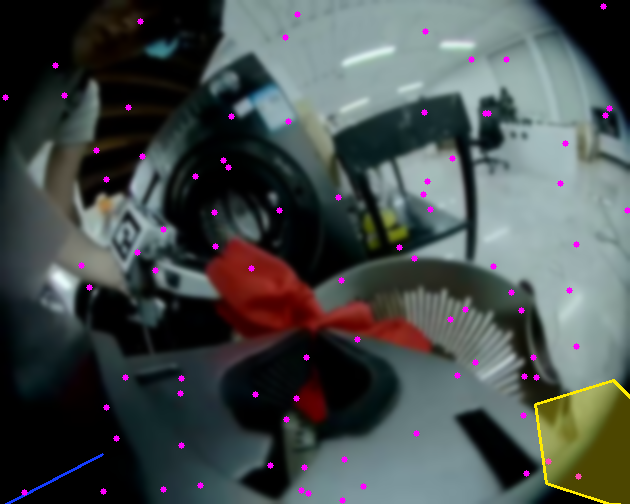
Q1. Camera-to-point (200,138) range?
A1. Around 248 mm.

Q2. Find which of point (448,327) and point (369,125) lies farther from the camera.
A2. point (369,125)

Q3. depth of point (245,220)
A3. Maybe 793 mm.

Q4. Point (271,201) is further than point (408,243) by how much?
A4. The gap is 184 mm.

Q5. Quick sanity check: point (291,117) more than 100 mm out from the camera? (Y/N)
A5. Y.

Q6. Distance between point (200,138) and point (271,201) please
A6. Estimated: 541 mm.

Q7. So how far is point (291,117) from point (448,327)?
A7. 527 mm

